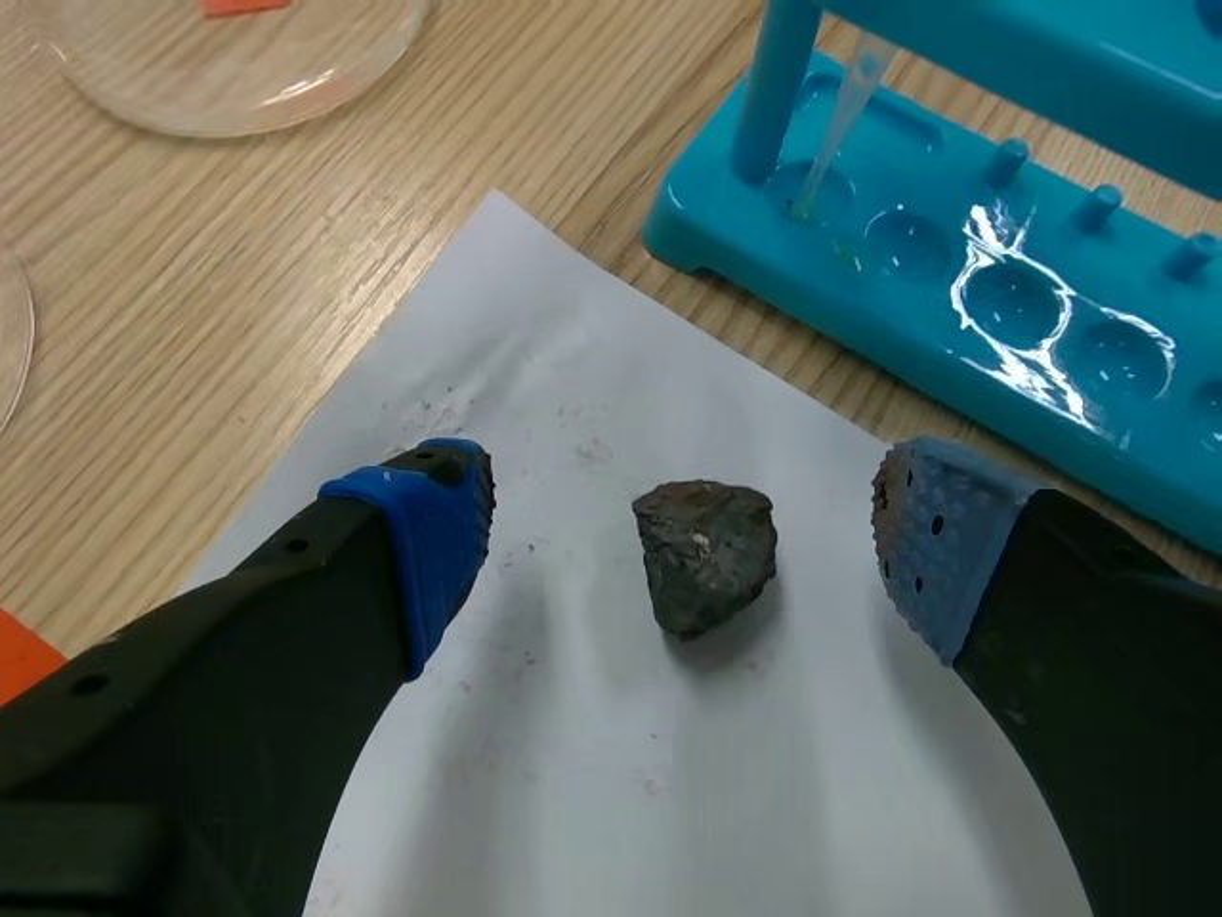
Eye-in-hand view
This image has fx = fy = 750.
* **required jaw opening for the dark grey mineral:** 2 centimetres
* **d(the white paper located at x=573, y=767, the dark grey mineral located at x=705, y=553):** 4 centimetres
